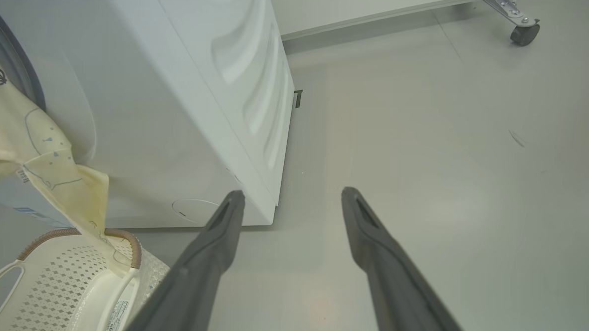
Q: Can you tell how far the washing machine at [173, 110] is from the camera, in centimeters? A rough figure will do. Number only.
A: 24
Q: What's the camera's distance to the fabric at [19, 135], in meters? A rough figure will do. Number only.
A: 0.27
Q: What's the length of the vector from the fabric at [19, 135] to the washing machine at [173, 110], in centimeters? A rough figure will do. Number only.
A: 20
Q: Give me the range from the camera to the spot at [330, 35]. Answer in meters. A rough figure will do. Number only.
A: 0.90
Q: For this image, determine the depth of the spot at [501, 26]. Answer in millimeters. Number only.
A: 693
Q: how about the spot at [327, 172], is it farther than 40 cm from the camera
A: Yes
